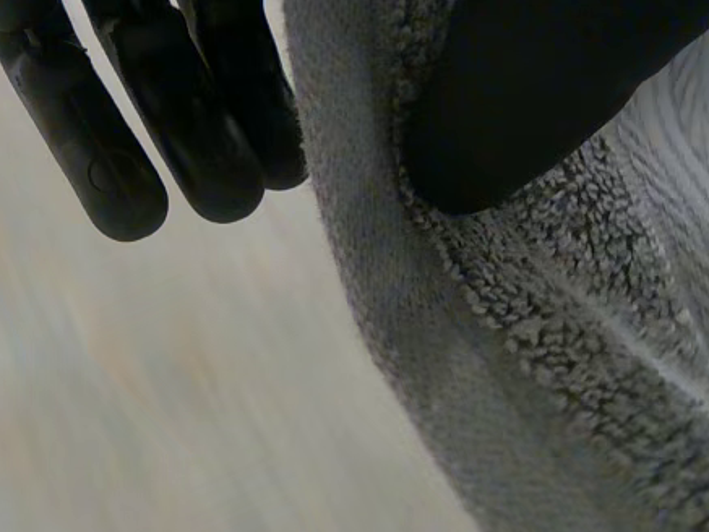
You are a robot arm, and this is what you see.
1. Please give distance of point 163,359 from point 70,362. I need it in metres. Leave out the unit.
0.070
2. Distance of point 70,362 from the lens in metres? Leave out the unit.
0.477
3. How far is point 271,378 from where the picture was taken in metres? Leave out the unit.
0.505
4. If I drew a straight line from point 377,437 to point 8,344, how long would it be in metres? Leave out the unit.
0.294
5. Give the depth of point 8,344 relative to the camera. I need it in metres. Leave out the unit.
0.472
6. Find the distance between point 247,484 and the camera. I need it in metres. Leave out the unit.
0.482
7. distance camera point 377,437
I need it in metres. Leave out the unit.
0.510
